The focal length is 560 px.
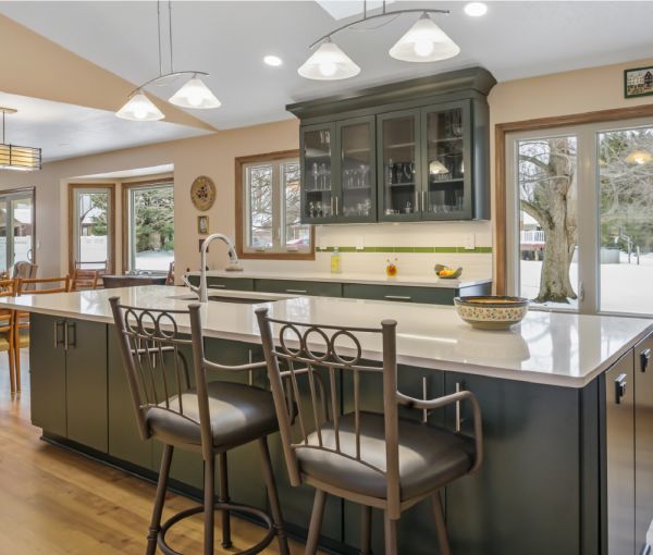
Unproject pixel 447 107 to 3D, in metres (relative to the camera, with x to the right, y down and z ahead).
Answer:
(0.91, -1.28, 4.25)

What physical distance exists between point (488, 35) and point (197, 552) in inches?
135

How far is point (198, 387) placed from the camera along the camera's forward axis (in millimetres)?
1739

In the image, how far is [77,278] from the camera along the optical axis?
24.9 feet

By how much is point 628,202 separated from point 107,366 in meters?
3.55

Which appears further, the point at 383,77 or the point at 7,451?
the point at 383,77

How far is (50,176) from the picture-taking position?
8203 millimetres

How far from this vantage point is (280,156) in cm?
573

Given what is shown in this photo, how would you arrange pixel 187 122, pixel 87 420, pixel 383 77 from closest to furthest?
pixel 87 420 → pixel 383 77 → pixel 187 122

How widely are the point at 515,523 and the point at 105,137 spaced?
6253 mm

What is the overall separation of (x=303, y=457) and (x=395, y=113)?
3540mm

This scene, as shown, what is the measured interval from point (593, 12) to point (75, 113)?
178 inches

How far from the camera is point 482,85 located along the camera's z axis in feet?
13.8

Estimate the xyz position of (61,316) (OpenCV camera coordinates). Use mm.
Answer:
(-1394, 203, 2971)

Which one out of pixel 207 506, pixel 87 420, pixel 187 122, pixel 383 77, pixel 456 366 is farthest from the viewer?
pixel 187 122

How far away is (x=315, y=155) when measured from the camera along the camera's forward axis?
5066mm

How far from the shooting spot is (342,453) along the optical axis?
1.43 m

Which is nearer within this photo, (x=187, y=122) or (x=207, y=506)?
(x=207, y=506)

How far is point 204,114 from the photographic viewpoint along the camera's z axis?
580 centimetres

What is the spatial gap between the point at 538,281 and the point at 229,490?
3004mm

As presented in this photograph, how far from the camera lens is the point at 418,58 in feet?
7.83

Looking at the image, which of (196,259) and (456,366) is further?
(196,259)

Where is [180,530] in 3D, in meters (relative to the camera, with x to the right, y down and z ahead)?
(-0.60, 1.04, 2.31)
